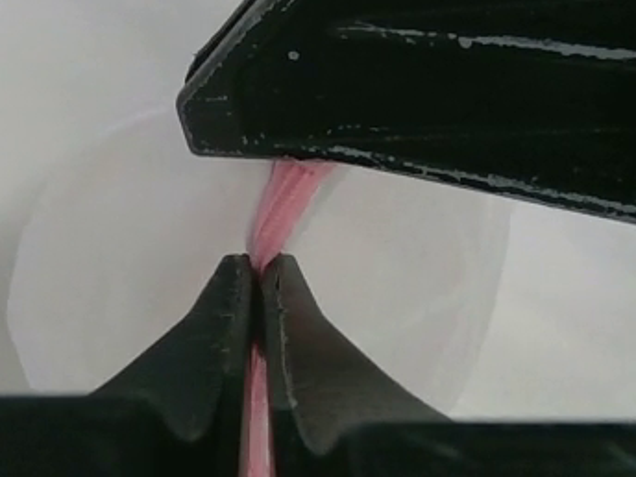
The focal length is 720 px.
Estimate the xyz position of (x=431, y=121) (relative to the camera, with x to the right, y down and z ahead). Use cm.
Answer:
(1.7, -1.8, 11.0)

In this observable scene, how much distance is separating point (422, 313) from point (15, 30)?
0.741ft

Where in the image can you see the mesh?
(117,274)

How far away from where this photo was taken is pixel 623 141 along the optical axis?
103 millimetres

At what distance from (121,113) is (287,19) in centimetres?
23.3

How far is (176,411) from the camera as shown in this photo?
7.3 cm

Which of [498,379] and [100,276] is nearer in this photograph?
[100,276]

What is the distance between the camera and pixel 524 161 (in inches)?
4.22

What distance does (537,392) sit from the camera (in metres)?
0.350

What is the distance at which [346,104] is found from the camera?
0.368 feet

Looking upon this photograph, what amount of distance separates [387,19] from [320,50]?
1.1 centimetres

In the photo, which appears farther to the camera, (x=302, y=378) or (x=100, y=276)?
(x=100, y=276)

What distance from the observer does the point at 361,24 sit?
0.101m

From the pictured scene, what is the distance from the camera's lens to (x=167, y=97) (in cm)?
32.8

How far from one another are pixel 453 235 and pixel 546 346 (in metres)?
0.069

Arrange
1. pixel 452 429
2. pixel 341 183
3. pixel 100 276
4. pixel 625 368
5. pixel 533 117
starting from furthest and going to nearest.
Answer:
pixel 625 368 > pixel 341 183 > pixel 100 276 > pixel 533 117 > pixel 452 429

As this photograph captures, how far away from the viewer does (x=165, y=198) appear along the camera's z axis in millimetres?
312

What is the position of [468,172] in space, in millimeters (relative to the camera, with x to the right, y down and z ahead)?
(22, -10, 110)
